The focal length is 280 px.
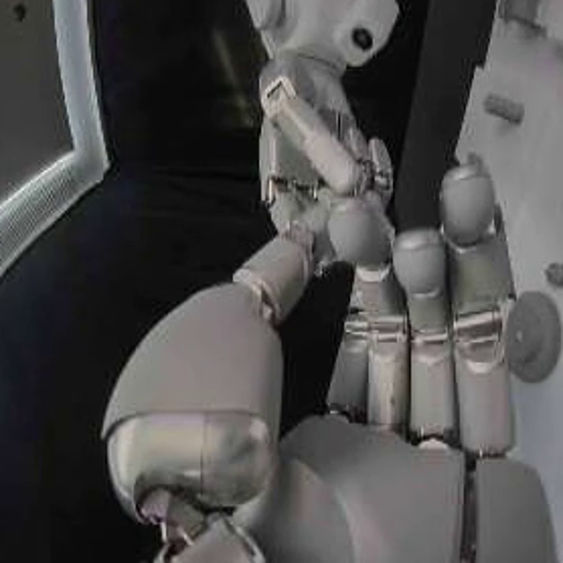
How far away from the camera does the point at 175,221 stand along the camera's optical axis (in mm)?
1226

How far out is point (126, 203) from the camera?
130.9cm

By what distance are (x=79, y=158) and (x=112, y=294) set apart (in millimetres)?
853

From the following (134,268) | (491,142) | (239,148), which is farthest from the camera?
(239,148)

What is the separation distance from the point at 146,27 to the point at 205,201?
0.800 metres

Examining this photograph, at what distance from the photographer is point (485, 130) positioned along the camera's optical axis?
23.7 cm

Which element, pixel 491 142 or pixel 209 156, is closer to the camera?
pixel 491 142

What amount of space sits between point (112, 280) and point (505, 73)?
3.959ft

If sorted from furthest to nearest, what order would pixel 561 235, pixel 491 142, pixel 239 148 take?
1. pixel 239 148
2. pixel 491 142
3. pixel 561 235

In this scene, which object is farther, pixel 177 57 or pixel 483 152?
pixel 177 57

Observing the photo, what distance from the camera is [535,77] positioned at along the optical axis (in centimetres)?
15.1

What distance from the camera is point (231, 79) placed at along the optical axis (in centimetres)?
117.2

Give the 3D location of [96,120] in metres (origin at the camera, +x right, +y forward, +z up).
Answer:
(-1.121, 1.330, 0.732)

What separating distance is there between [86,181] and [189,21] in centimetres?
91.4

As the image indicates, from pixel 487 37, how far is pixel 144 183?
1.615 meters

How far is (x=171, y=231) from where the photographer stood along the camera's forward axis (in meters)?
1.181

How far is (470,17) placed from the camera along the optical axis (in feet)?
0.861

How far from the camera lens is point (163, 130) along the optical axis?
4.496 feet

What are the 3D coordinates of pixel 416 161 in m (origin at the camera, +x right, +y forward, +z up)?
(0.308, 0.560, 0.224)

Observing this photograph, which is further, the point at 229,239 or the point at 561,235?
the point at 229,239

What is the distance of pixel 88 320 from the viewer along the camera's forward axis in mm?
853

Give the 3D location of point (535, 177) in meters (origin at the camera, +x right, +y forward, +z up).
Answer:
(0.218, 0.165, 0.071)

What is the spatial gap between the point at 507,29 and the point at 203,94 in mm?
1335
